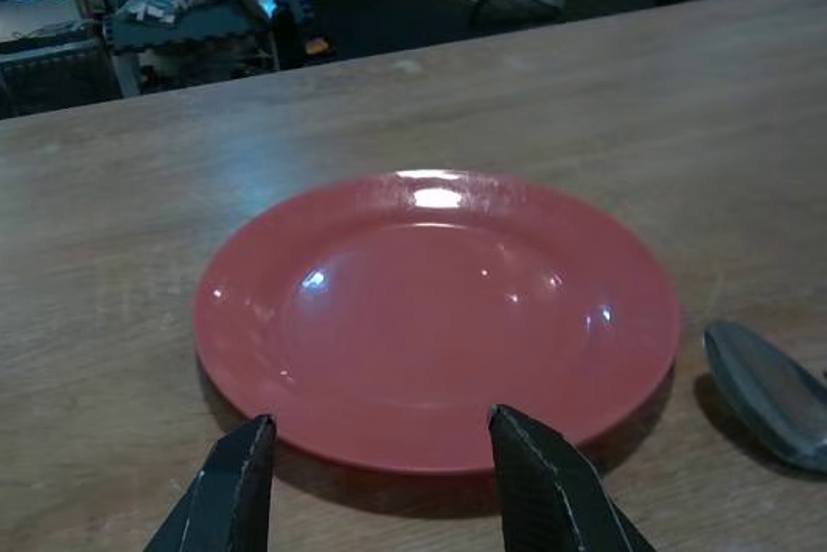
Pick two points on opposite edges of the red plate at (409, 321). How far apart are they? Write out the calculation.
True span: about 20.0 cm
Opposite edges: (195, 321), (678, 321)
Apparent span = 678 - 195 = 483 px
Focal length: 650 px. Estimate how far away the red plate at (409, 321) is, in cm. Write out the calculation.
Depth = focal length * true span / apparent span = 650 * 20.0 / 483 = 26.9 cm
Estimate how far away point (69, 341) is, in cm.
30.3
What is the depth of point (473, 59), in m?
0.566
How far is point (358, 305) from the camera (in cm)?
30.0
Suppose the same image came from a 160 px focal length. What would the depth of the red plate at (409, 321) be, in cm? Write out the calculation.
Depth = focal length * true span / apparent span = 160 * 20.0 / 483 = 6.6 cm
